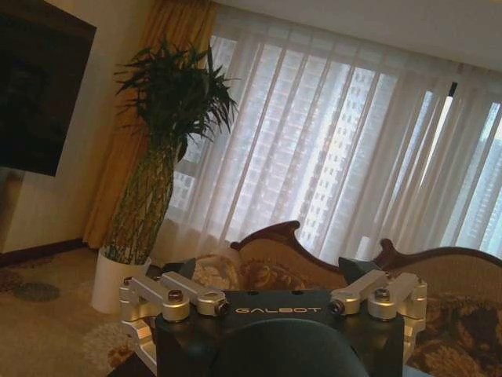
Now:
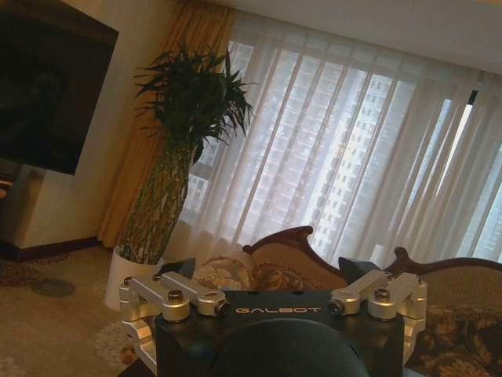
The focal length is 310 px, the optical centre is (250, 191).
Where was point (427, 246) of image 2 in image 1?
[412, 236]
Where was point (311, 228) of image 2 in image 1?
[298, 222]
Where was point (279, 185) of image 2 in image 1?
[266, 180]
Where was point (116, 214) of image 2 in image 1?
[101, 215]
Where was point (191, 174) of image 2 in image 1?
[177, 172]
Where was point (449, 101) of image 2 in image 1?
[430, 94]
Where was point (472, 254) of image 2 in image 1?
[455, 243]
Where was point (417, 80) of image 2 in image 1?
[399, 73]
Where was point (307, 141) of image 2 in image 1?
[293, 135]
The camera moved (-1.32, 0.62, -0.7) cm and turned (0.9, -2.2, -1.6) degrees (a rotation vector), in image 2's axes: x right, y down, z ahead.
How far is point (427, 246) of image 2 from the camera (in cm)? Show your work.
In image 1: (412, 236)
Lens distortion: small
Corrected for the turn = (412, 236) rotated by (-0.9, 2.2, 1.6) degrees = (426, 247)
Disparity in x = 426 - 427 = -1 px, too small to triangulate
Depth by eye ≈ 229.4 cm
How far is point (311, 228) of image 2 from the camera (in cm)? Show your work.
In image 1: (298, 222)
Lens distortion: small
Corrected for the turn = (298, 222) rotated by (-0.9, 2.2, 1.6) degrees = (309, 229)
Disparity in x = 309 - 311 = -2 px, too small to triangulate
Depth by eye ≈ 190.1 cm
